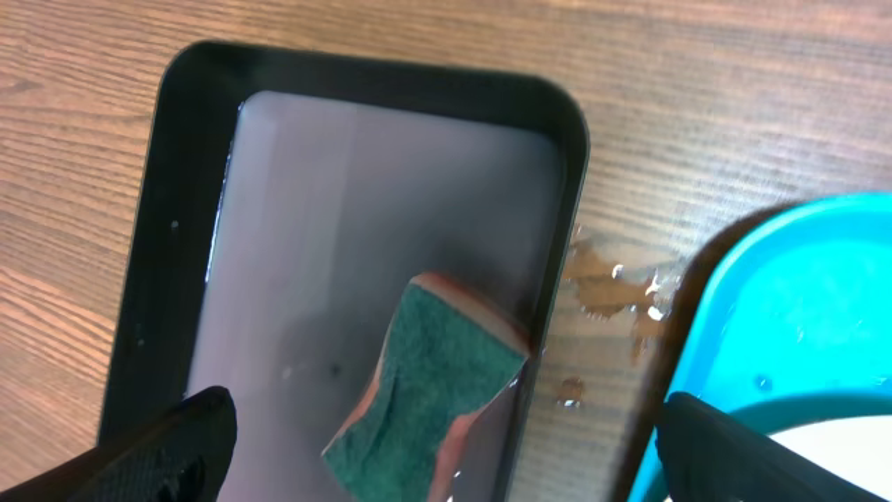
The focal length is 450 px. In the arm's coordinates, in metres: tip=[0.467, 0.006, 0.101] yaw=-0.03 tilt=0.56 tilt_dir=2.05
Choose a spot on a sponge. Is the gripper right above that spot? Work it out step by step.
Sponge: pixel (453, 353)
Where the gripper would land: (502, 351)
Offset right in the picture: about -0.018 m
Offset up in the picture: about -0.003 m
Picture right, in the arm's axes = (cos(yaw), sin(yaw)) = (cos(-0.03), sin(-0.03)) = (1.000, -0.030)
Picture up, in the arm's axes = (-sin(yaw), cos(yaw)) = (0.030, 1.000)
Move = offset right * picture right + offset up * picture up = -0.018 * (1.000, -0.030) + (-0.003) * (0.030, 1.000) = (-0.018, -0.002) m
Target = tip + move = (0.467, 0.006) + (-0.018, -0.002) = (0.449, 0.004) m
Distance to move = sqrt((-0.018)^2 + (-0.002)^2) = 0.018 m
Lined up (within 0.02 m)? 0.018 < 0.02, so yes
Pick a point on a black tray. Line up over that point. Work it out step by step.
Black tray: pixel (425, 181)
Where the gripper would land: (502, 351)
Offset right in the picture: about -0.040 m
Offset up in the picture: about 0.068 m
Picture right, in the arm's axes = (cos(yaw), sin(yaw)) = (cos(-0.03), sin(-0.03)) = (1.000, -0.030)
Picture up, in the arm's axes = (-sin(yaw), cos(yaw)) = (0.030, 1.000)
Move = offset right * picture right + offset up * picture up = -0.040 * (1.000, -0.030) + 0.068 * (0.030, 1.000) = (-0.038, 0.069) m
Target = tip + move = (0.467, 0.006) + (-0.038, 0.069) = (0.429, 0.075) m
Distance to move = sqrt((-0.038)^2 + 0.069^2) = 0.079 m
Lined up before the move (within 0.02 m)? 0.079 >= 0.02, so no
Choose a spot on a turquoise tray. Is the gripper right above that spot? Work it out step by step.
Turquoise tray: pixel (785, 361)
Where the gripper would land: (502, 351)
Offset right in the picture: about 0.099 m
Offset up in the picture: about -0.003 m
Picture right, in the arm's axes = (cos(yaw), sin(yaw)) = (cos(-0.03), sin(-0.03)) = (1.000, -0.030)
Picture up, in the arm's axes = (-sin(yaw), cos(yaw)) = (0.030, 1.000)
Move = offset right * picture right + offset up * picture up = 0.099 * (1.000, -0.030) + (-0.003) * (0.030, 1.000) = (0.099, -0.006) m
Target = tip + move = (0.467, 0.006) + (0.099, -0.006) = (0.566, 0.000) m
Distance to move = sqrt(0.099^2 + (-0.006)^2) = 0.099 m
Lined up (within 0.02 m)? 0.099 >= 0.02, so no
